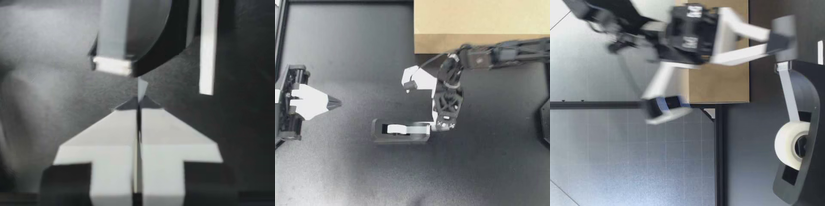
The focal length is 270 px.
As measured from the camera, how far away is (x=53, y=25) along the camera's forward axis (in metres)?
0.261

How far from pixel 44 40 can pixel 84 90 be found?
6.8cm

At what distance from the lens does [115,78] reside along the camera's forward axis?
23.7cm

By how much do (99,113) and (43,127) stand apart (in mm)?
113

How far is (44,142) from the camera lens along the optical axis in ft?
1.174

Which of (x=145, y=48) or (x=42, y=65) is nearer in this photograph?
(x=145, y=48)

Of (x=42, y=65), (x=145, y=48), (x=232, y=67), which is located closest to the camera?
(x=145, y=48)

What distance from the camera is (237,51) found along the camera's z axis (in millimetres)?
166

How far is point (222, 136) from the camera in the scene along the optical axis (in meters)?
0.196

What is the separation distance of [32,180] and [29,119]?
4.58 inches

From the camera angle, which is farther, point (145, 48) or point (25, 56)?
point (25, 56)

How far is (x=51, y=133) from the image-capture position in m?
0.340

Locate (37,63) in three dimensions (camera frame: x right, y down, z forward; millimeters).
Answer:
(-110, -48, 304)

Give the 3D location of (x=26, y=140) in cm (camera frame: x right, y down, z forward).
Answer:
(-15.6, 4.8, 38.9)

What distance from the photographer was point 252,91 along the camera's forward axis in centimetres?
17.0

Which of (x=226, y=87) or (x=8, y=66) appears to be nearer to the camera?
(x=226, y=87)

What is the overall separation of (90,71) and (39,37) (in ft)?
0.243

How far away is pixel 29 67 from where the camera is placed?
317 mm

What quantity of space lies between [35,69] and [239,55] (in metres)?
0.229

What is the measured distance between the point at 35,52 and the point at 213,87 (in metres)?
0.203

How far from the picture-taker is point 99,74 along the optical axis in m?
0.248

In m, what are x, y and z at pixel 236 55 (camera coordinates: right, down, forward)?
(0.062, -0.031, 0.168)

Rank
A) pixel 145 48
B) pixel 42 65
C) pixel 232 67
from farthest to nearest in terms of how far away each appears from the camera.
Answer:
pixel 42 65 → pixel 232 67 → pixel 145 48
